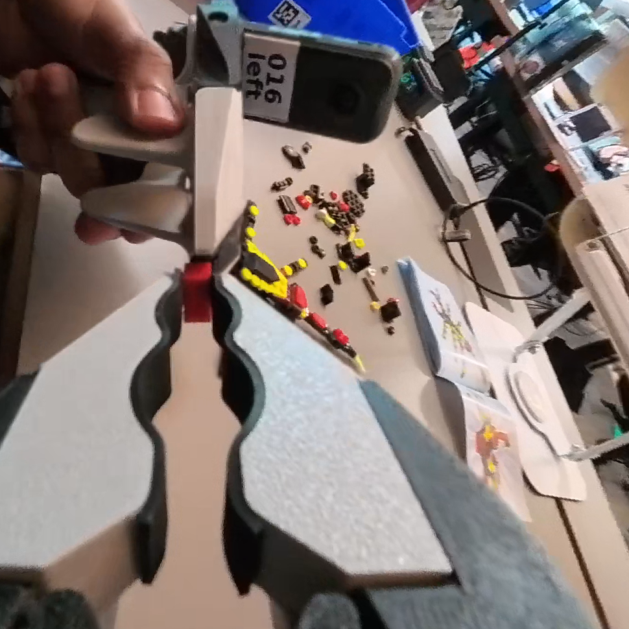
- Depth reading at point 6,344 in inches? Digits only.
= 8.5
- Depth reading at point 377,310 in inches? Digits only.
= 19.6
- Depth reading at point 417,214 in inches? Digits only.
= 27.4
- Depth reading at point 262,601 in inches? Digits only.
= 10.1
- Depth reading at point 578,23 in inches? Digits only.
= 87.8
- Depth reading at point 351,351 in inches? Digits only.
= 16.4
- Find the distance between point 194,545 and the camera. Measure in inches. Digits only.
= 9.5
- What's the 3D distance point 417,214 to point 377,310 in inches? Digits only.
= 9.5
